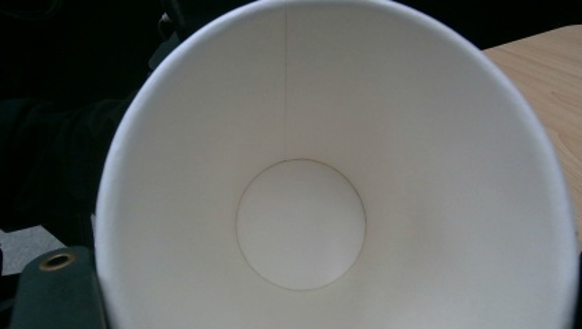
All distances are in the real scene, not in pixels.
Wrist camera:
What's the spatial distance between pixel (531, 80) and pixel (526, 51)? 100 mm
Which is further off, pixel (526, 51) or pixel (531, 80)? pixel (526, 51)
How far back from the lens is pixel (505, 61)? 434 mm
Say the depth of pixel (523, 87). 371 mm
